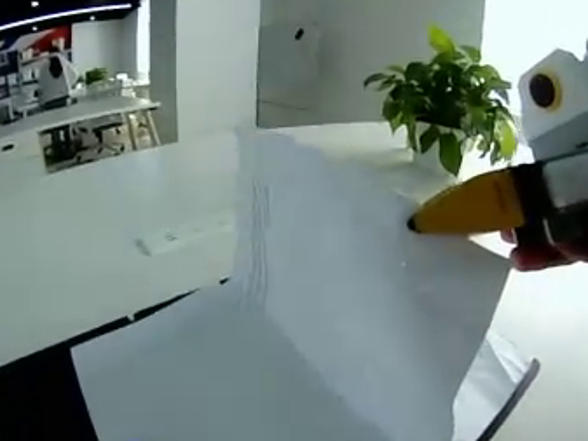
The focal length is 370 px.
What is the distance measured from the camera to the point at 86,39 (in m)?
5.72

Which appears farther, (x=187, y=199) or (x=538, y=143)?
(x=187, y=199)

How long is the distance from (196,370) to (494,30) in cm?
270.1

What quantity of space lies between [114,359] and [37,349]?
0.326 ft

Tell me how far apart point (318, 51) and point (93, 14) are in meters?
5.40

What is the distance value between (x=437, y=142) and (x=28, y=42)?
7.73 meters

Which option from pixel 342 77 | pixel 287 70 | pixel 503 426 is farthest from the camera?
pixel 287 70

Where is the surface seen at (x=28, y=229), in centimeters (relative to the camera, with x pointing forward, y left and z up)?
(54.7, 48.3, 0.6)

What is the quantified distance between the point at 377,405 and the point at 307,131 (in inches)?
43.80

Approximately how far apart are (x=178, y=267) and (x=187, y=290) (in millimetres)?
53

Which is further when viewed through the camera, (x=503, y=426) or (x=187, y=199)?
(x=187, y=199)

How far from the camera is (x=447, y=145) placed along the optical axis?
0.79 metres

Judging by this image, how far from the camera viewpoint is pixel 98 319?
348 millimetres

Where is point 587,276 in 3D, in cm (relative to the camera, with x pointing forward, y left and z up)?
(47.8, -50.1, -7.1)

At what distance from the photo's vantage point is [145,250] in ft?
1.58

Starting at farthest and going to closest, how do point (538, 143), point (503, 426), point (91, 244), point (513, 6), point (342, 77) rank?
1. point (342, 77)
2. point (513, 6)
3. point (91, 244)
4. point (503, 426)
5. point (538, 143)

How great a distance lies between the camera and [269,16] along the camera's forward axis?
11.209 feet

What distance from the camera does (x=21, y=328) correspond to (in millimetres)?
322

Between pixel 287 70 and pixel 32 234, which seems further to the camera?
pixel 287 70

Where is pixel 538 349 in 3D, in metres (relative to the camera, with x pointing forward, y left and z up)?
(0.323, -0.272, -0.131)

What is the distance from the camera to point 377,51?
8.941 ft

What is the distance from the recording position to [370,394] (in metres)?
0.24

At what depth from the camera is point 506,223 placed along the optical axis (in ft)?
0.46
